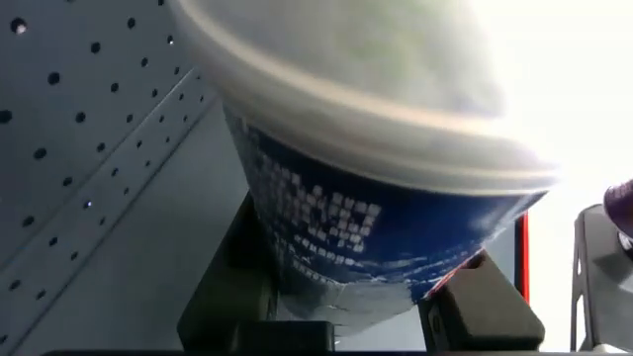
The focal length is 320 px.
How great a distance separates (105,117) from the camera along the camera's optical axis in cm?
18.6

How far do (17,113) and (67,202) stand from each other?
59 mm

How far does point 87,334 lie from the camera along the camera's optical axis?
19.1 centimetres

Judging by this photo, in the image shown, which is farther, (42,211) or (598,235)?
(598,235)

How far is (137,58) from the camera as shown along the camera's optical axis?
0.640 feet

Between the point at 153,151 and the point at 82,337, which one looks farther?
the point at 153,151

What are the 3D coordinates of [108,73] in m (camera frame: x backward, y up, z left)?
(-0.178, 0.061, 0.115)

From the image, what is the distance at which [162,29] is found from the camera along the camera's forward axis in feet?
0.680

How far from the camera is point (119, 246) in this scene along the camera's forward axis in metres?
0.218

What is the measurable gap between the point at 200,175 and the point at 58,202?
3.74 inches

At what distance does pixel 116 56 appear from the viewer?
179 millimetres

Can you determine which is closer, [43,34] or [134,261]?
[43,34]

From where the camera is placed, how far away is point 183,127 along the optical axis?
267 mm

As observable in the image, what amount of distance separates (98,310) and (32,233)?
0.200ft

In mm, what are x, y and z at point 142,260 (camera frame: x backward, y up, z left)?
(-215, -51, 115)

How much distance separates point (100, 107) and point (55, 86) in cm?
2.9

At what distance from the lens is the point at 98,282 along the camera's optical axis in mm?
206
